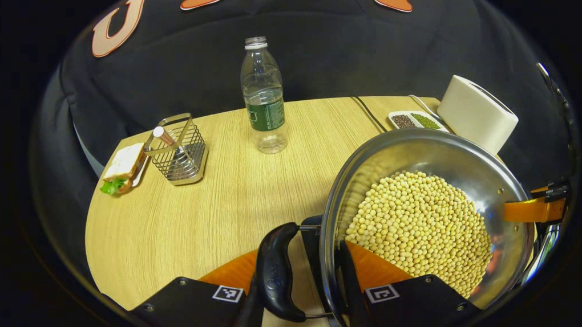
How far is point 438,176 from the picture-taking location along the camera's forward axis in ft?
0.654

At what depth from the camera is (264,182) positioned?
26.9 centimetres

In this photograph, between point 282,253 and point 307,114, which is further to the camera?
point 307,114

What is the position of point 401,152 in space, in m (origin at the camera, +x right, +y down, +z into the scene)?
(0.128, -0.014, 0.184)

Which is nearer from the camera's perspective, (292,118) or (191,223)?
(191,223)

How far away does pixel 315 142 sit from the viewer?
319mm

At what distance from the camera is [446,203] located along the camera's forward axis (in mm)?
171

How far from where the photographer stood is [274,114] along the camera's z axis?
241 mm

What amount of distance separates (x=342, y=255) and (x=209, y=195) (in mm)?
216

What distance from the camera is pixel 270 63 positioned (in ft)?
0.643

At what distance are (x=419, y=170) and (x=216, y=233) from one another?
29.3 centimetres

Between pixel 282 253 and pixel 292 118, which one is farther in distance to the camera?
pixel 292 118

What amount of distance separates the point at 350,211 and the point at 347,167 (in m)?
0.060

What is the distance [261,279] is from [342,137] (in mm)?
294

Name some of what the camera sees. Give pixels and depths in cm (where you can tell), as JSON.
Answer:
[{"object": "wire basket", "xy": [180, 150]}, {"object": "wooden table", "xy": [223, 199], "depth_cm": 25.3}, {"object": "water bottle", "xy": [263, 101]}, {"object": "steel pot", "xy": [452, 152], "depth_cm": 17.9}, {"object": "sandwich", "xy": [124, 167]}]

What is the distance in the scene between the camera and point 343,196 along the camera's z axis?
13.8cm

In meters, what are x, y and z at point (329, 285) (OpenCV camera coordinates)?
(0.023, 0.089, 0.091)

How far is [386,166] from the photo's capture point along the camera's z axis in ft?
0.631
